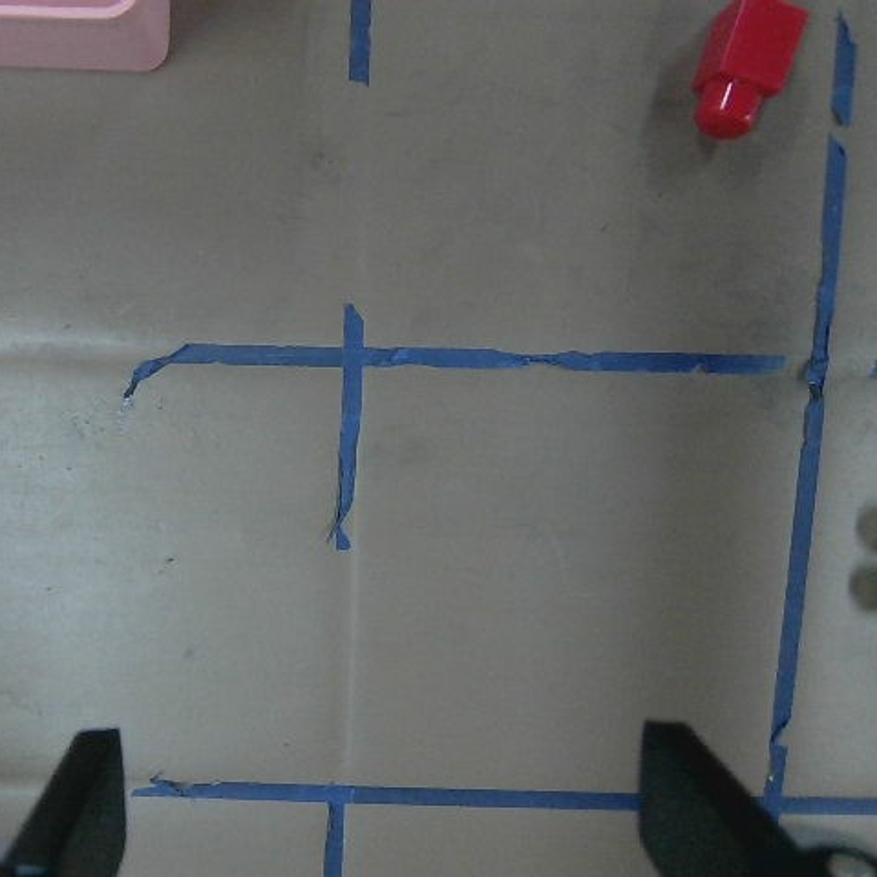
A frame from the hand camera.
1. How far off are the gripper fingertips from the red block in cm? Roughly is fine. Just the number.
38
